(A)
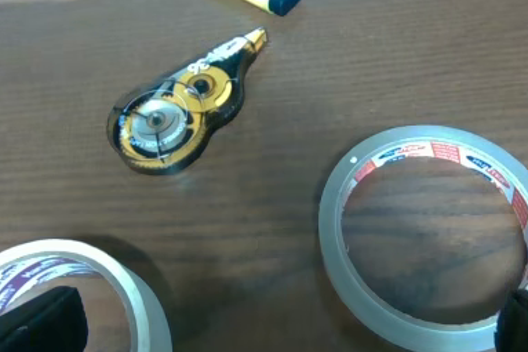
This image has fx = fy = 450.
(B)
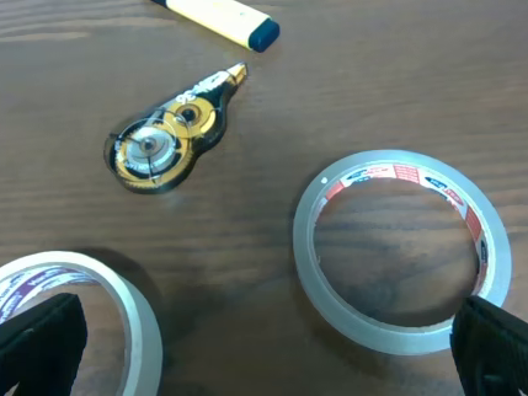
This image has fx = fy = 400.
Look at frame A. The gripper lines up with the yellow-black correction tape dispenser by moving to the left.
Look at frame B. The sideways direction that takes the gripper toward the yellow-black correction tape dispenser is left.
